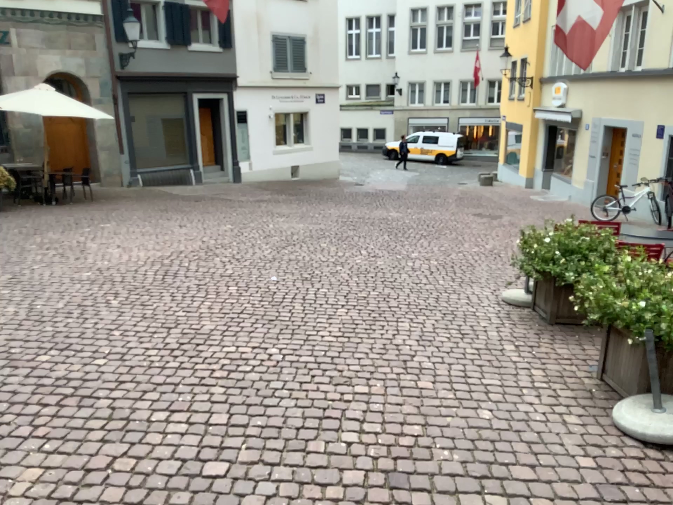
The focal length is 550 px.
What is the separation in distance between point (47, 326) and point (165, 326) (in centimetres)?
85

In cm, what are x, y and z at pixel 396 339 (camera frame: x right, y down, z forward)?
(50, 66, 418)

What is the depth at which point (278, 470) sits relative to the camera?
8.07 feet

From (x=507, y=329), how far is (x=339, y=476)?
8.36ft

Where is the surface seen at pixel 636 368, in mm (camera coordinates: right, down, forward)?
(1802, 681, 3238)

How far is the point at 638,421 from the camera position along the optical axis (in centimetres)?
285

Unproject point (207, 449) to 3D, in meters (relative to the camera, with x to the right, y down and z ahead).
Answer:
(-0.58, 0.93, 2.60)

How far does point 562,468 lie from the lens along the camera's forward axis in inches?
101

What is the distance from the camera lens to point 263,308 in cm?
482

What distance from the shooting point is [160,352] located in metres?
3.72

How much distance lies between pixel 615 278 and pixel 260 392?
221 centimetres

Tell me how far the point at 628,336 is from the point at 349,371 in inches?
66.2

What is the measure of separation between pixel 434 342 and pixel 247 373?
1.48 metres

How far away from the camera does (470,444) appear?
8.99 feet

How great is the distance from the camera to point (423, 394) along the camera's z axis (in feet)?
10.7

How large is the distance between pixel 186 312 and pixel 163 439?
6.47 feet

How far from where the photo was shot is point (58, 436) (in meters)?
2.66

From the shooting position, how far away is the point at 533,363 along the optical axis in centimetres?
381
